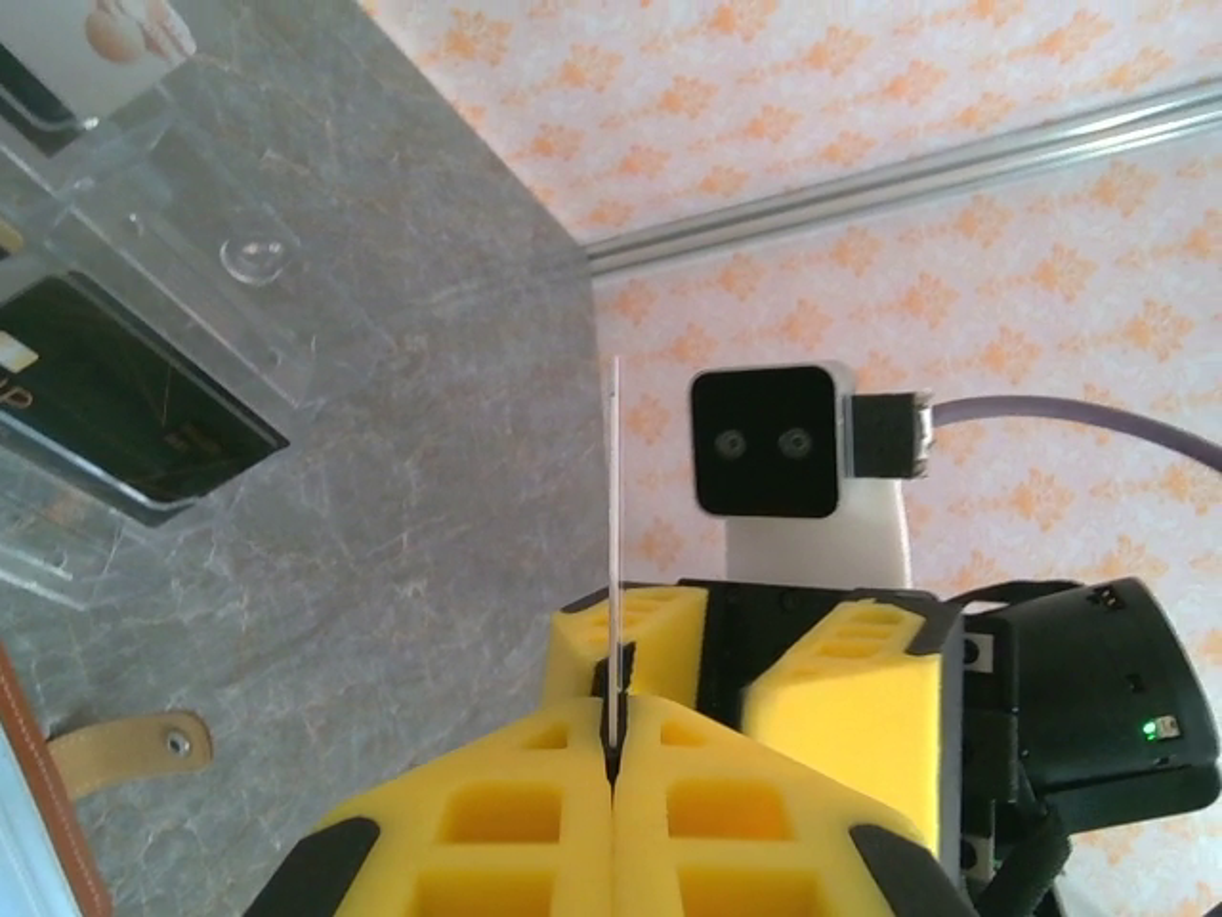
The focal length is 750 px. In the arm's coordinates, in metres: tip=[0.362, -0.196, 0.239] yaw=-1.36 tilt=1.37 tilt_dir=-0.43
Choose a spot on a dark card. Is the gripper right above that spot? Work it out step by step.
Dark card: at (115, 392)
Spot straight below the gripper: left of the picture
Gap right in the picture: about 0.033 m
Gap up in the picture: about 0.106 m
Picture right, in the arm's axes = (cos(yaw), sin(yaw)) = (cos(-1.36), sin(-1.36)) = (0.209, -0.978)
Picture up, in the arm's axes = (-sin(yaw), cos(yaw)) = (0.978, 0.209)
Move = gap right * picture right + gap up * picture up = 0.033 * (0.209, -0.978) + 0.106 * (0.978, 0.209) = (0.111, -0.010) m
New position = tip + move = (0.362, -0.196) + (0.111, -0.010) = (0.473, -0.206) m
Distance to move = sqrt(0.111^2 + (-0.010)^2) = 0.111 m
Lined up (within 0.02 m)? 0.111 >= 0.02, so no
